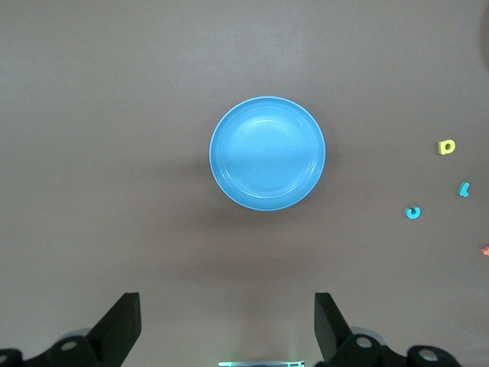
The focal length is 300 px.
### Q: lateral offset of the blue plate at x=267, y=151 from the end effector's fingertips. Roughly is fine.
Right by 5 cm

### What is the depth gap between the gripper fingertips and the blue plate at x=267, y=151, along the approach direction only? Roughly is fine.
36 cm

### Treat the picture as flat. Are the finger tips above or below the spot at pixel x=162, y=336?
Above

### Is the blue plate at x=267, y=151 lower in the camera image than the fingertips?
No

